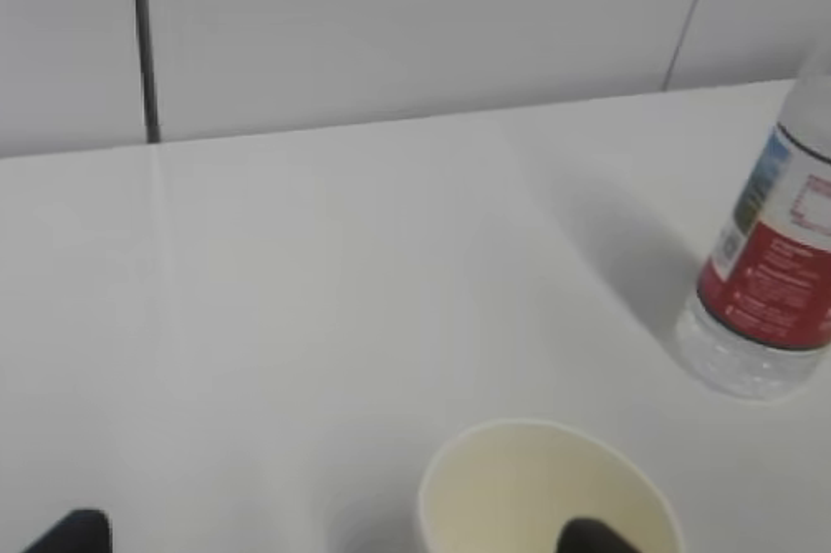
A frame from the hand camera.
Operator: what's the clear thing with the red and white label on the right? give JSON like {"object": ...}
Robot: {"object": "plastic bottle"}
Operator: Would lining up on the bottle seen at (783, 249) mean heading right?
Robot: Yes
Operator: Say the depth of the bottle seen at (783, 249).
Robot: 12.4 inches
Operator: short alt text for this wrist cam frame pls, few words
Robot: Gripper over white table with cup and bottle
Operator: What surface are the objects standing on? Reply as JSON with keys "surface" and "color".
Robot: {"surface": "table", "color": "white"}
